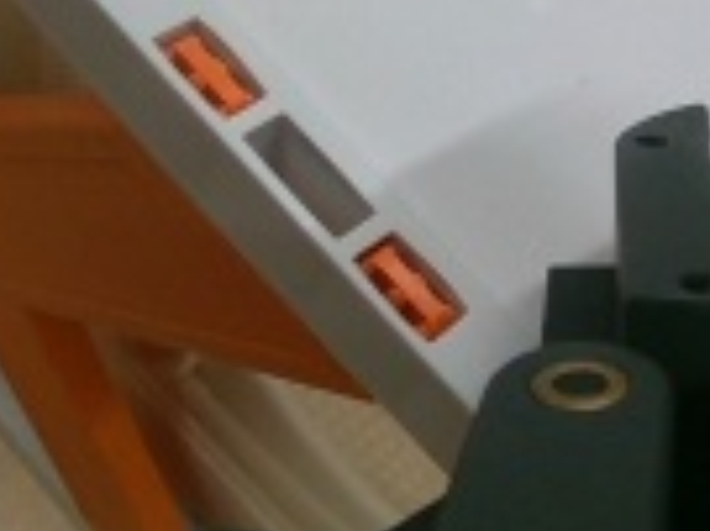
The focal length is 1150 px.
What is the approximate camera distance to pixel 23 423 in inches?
9.95

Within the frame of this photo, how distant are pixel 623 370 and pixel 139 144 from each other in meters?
0.07

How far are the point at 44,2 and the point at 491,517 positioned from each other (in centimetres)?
7.4

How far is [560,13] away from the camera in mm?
122

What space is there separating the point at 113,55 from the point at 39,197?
0.05 m

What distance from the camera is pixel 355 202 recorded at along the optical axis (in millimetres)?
104

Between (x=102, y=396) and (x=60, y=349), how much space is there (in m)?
0.01

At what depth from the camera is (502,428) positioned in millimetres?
68

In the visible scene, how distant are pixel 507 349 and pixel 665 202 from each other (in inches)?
0.84

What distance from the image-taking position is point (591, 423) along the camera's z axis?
6.8 cm

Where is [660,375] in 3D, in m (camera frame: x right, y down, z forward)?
(0.019, 0.007, 0.071)

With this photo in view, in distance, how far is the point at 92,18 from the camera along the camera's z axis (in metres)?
0.11

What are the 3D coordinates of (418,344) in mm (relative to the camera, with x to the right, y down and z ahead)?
(6, 7, 99)

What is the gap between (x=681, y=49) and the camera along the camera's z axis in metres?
0.12

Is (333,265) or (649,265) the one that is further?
(333,265)

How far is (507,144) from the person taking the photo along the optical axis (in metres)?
0.11

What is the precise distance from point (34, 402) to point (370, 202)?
128mm

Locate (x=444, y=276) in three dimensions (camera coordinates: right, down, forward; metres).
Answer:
(0.008, 0.001, 0.102)

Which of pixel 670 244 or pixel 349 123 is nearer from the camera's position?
pixel 670 244

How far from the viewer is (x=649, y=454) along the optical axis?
0.06 metres

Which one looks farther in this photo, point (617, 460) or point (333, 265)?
point (333, 265)
